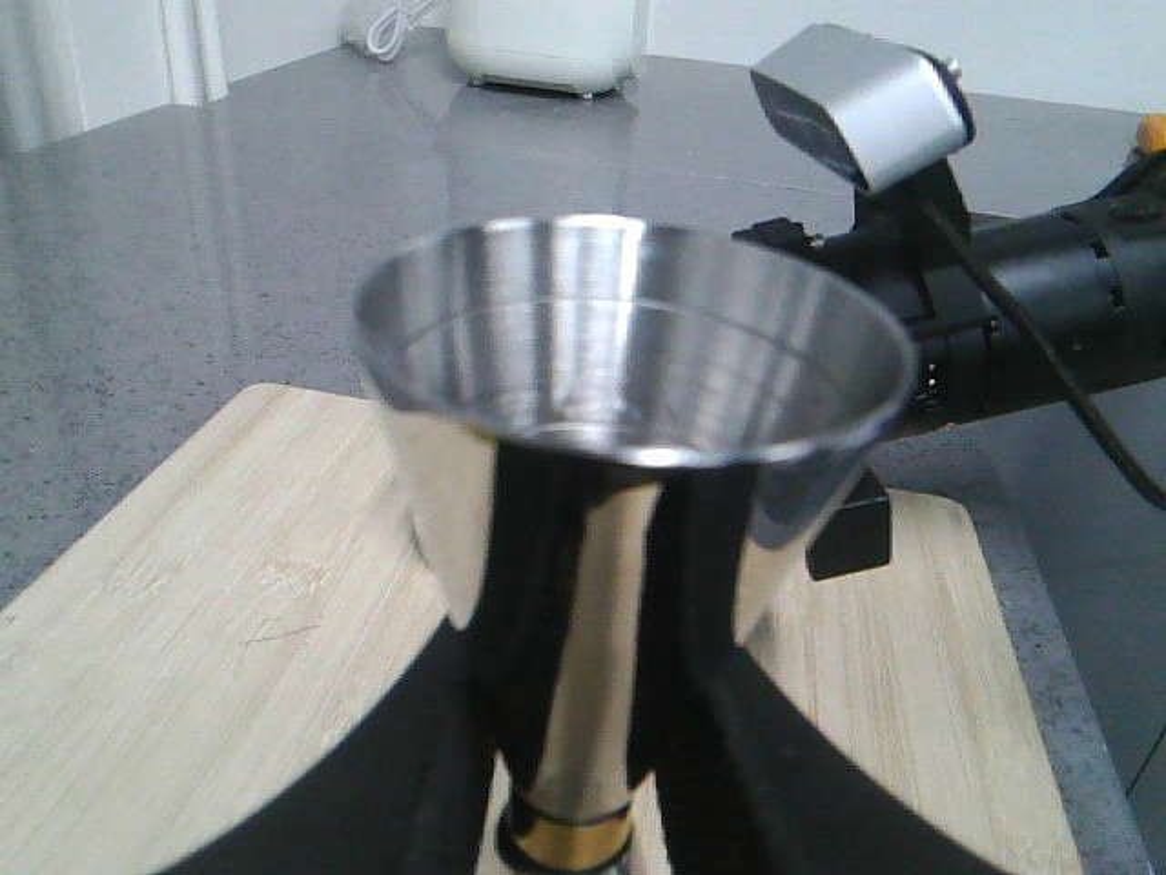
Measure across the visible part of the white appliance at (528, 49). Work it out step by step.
Physical span ≈ 20.0 cm
Edge pixels: (447, 49), (638, 49)
Span in pixels = 638 - 447 = 191 px
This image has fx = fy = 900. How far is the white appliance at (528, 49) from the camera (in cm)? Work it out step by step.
Distance from the camera = focal length × physical span / span in pixels = 900 × 20.0 / 191 = 94.2 cm
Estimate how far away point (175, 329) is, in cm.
43.2
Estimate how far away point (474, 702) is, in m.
0.09
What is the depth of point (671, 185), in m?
0.71
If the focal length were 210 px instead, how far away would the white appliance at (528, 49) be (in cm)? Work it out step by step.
Distance from the camera = focal length × physical span / span in pixels = 210 × 20.0 / 191 = 22.0 cm
